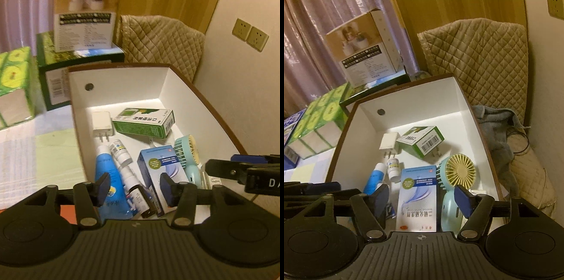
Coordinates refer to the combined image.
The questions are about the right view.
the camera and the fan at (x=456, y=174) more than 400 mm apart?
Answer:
No
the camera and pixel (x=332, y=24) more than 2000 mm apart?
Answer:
No
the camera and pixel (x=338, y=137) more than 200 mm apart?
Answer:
Yes
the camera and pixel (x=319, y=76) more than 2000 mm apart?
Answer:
No
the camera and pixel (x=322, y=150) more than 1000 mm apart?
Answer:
No
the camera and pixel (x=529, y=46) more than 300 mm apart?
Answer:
Yes
